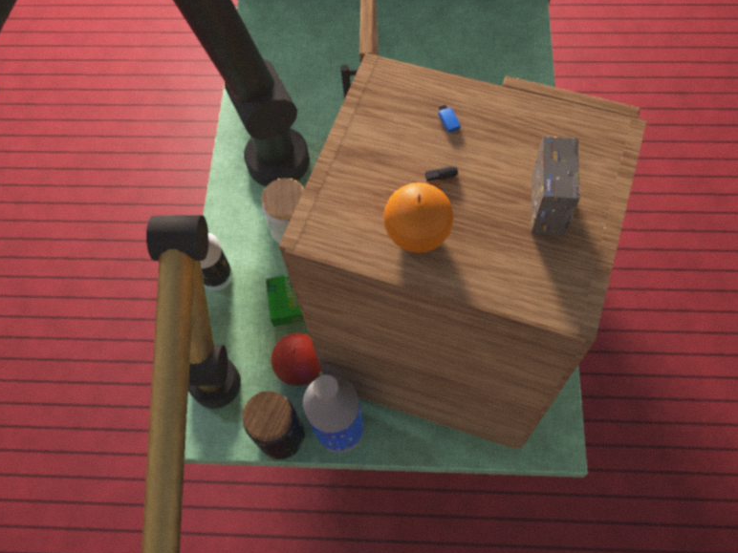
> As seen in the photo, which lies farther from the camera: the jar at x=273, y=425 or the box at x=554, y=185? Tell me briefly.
The jar is further.
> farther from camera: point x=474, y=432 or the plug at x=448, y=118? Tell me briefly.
That's point x=474, y=432.
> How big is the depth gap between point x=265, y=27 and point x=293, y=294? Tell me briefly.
It's 0.275 m deeper.
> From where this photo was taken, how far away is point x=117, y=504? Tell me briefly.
Roughly 1.692 m from the viewpoint.
